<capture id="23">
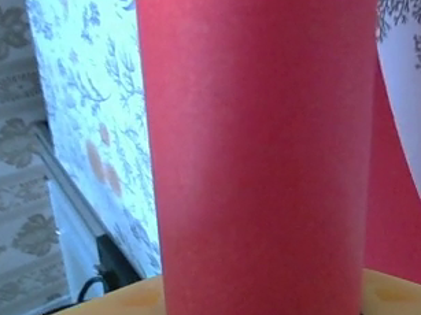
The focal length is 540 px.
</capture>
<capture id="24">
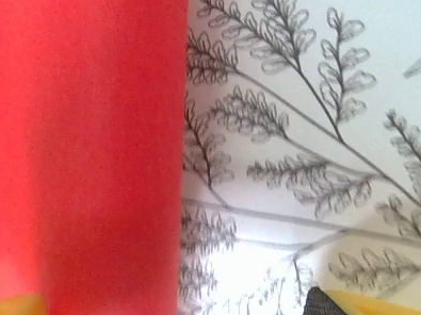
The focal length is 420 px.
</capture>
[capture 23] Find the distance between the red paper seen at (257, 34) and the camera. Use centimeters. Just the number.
4.9
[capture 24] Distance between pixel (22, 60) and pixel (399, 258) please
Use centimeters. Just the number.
9.8
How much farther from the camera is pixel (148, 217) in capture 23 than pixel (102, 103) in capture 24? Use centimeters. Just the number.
30.1
